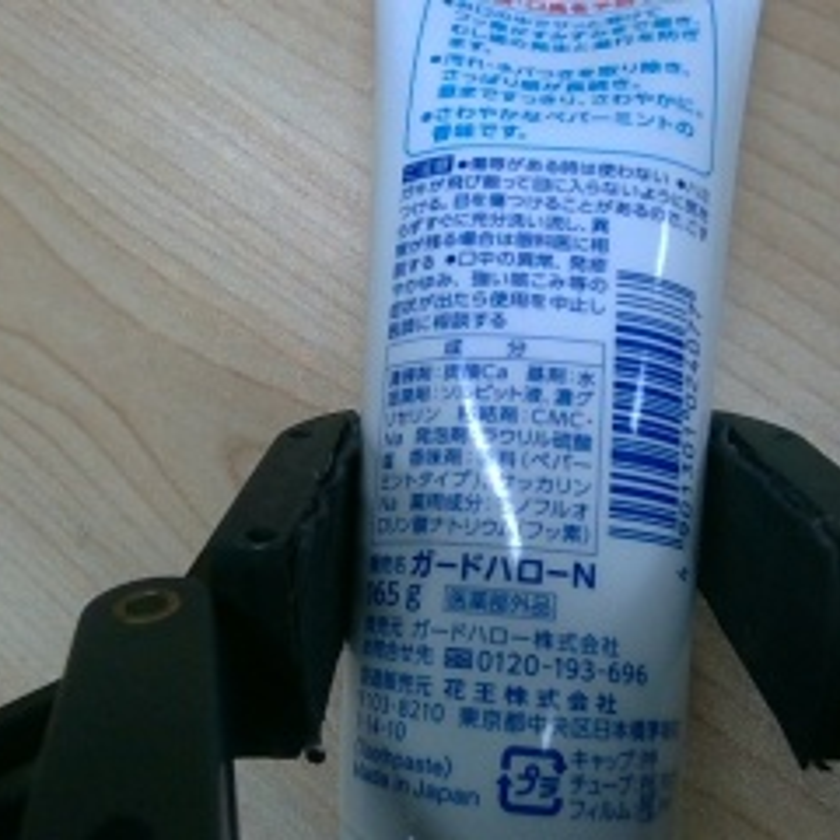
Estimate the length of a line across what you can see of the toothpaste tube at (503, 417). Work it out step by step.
Physical size ≈ 3.8 cm
Edges: (364, 411), (707, 427)
Size in pixels = √((707 − 364)² + (427 − 411)²) = 343 px
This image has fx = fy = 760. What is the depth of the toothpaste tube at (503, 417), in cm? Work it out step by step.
Depth = focal length × physical size ÷ size in pixels = 760 × 3.8 ÷ 343 = 8.4 cm
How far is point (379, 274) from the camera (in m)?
0.089
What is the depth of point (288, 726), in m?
0.072
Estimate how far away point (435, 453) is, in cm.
8.0
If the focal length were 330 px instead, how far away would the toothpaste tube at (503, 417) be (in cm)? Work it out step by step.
Depth = focal length × physical size ÷ size in pixels = 330 × 3.8 ÷ 343 = 3.7 cm
